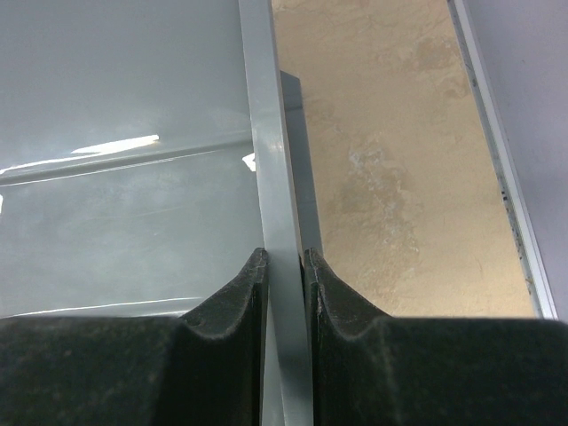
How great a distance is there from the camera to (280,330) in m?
0.129

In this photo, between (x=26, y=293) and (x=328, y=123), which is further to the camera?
(x=328, y=123)

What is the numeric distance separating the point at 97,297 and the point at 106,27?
0.160m

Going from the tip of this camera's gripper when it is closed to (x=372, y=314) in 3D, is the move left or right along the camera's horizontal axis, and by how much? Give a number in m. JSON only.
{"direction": "right", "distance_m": 0.020}

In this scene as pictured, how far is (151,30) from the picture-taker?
206 mm

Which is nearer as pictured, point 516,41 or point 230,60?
point 230,60

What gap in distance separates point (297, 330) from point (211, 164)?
100 mm

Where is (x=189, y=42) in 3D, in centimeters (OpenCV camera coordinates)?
(-5.9, -10.2, 20.2)

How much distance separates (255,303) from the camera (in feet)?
0.286

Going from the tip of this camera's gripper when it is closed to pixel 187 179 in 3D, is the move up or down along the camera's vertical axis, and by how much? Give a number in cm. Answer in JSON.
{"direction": "up", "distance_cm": 3.6}

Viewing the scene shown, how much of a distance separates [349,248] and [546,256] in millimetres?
229

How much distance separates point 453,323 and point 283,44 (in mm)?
476

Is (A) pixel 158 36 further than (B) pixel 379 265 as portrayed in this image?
No

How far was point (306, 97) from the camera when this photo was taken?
0.437m

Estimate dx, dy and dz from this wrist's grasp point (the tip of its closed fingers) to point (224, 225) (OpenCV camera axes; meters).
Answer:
(-0.032, -0.012, 0.029)

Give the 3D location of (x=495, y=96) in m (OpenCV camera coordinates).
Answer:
(0.254, -0.150, 0.426)

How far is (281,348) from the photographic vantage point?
128 mm

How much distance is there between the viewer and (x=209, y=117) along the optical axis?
0.620ft

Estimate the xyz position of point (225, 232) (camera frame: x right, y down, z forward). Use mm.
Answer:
(-33, 8, 178)

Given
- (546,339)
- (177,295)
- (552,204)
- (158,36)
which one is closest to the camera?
(546,339)

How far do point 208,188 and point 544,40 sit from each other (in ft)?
1.255

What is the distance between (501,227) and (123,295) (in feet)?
1.311

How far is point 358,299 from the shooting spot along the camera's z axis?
3.52 inches

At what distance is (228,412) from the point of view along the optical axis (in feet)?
0.200

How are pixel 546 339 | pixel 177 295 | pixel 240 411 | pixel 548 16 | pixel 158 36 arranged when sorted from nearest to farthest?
pixel 546 339 < pixel 240 411 < pixel 177 295 < pixel 158 36 < pixel 548 16

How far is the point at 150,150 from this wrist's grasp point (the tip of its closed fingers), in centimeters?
9.9

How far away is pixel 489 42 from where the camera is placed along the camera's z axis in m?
0.428
